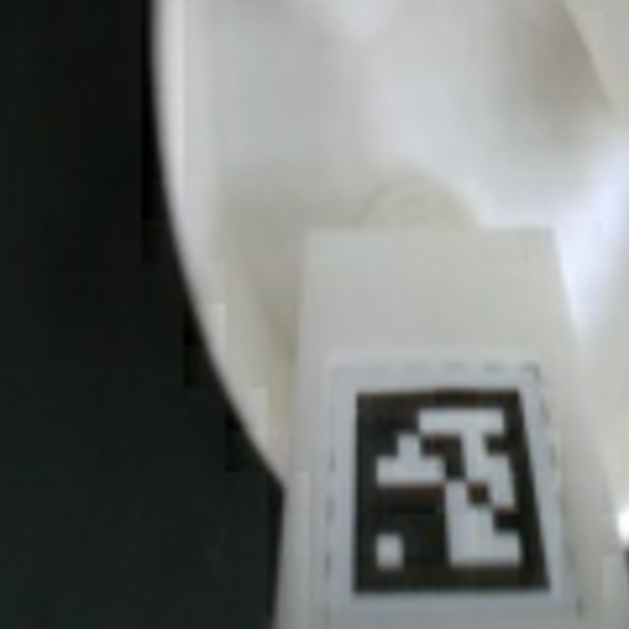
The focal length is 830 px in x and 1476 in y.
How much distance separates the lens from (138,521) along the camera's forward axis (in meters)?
0.169

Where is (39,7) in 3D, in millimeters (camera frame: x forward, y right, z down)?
(154, -49, -31)

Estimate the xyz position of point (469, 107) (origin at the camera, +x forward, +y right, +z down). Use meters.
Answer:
(0.144, 0.027, -0.021)

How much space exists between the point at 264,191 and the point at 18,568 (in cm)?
6.9

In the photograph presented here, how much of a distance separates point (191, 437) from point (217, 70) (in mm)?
44

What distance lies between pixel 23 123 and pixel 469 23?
0.082 metres

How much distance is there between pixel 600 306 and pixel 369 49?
5.0 centimetres

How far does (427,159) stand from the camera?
147 millimetres

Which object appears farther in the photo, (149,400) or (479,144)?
(149,400)

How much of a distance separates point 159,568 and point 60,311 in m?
0.034

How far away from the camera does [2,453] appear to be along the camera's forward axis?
6.67 inches

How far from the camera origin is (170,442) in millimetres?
166

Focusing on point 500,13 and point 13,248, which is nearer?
point 500,13

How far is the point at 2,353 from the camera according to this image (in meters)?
0.166

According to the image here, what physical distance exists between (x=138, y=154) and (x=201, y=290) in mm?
29

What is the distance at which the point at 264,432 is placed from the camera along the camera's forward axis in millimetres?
139

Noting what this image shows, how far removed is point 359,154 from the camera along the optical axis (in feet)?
0.483

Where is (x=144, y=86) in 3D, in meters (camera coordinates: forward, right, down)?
(0.155, -0.031, -0.023)

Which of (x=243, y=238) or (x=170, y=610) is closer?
(x=243, y=238)

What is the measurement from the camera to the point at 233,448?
0.165 metres

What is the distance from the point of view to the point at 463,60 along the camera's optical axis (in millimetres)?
143
